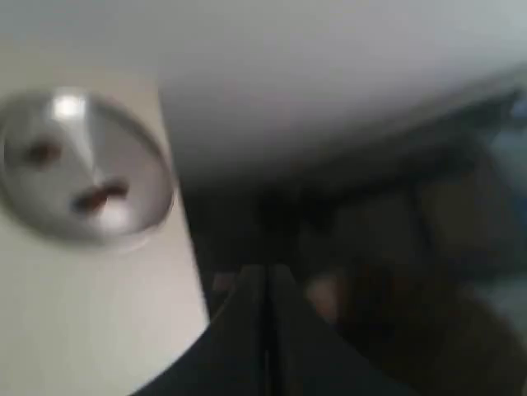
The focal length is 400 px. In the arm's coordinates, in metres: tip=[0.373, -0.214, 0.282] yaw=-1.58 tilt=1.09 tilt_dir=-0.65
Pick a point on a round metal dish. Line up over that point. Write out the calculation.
Round metal dish: pixel (86, 177)
Going straight down, the gripper lands: left of the picture
Gap right in the picture ≈ 0.087 m
Gap up in the picture ≈ 0.169 m
Picture right, in the arm's axes = (cos(yaw), sin(yaw)) = (cos(-1.58), sin(-1.58)) = (-0.009, -1.000)
Picture up, in the arm's axes = (-sin(yaw), cos(yaw)) = (1.000, -0.009)
Move = gap right × picture right + gap up × picture up = 0.087 × (-0.009, -1.000) + 0.169 × (1.000, -0.009) = (0.168, -0.089) m
New position = tip + move = (0.373, -0.214) + (0.168, -0.089) = (0.541, -0.303) m
Length of the move = √(0.168² + (-0.089)²) = 0.190 m
Lined up before moving (within 0.02 m)? 0.190 ≥ 0.02, so no
